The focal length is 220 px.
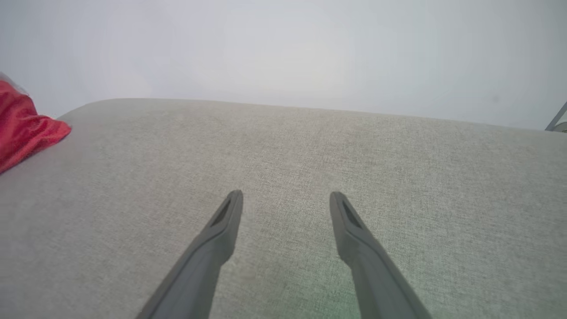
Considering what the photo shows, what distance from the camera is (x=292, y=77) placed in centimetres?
45.5

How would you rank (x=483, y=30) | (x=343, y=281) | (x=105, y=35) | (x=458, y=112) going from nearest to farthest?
(x=343, y=281) < (x=483, y=30) < (x=458, y=112) < (x=105, y=35)

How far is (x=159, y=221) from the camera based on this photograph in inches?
7.32

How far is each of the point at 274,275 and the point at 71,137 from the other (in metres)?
0.405

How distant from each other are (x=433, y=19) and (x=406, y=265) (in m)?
0.360

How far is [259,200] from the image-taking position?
7.39 inches

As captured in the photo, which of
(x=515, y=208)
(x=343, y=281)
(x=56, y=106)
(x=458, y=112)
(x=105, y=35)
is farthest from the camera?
(x=56, y=106)

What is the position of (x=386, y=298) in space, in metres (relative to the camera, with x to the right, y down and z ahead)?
(0.028, 0.039, 0.060)

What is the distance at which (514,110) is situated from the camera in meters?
0.356

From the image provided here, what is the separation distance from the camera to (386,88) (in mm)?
406

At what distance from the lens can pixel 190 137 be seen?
279 millimetres

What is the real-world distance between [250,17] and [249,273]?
0.429 meters

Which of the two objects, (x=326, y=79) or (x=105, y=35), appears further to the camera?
(x=105, y=35)

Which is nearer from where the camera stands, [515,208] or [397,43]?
[515,208]

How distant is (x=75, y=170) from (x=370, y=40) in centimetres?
46.7

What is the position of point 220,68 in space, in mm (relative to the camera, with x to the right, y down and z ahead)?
(-143, -208, 499)

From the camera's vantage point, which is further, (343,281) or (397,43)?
(397,43)

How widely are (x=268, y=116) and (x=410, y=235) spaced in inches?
8.70

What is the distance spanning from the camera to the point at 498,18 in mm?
291

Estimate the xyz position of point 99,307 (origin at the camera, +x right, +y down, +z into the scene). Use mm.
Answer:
(-126, 101, 144)

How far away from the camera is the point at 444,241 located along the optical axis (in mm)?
144

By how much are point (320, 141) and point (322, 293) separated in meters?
0.150

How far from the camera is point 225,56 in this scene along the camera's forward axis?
0.476 m
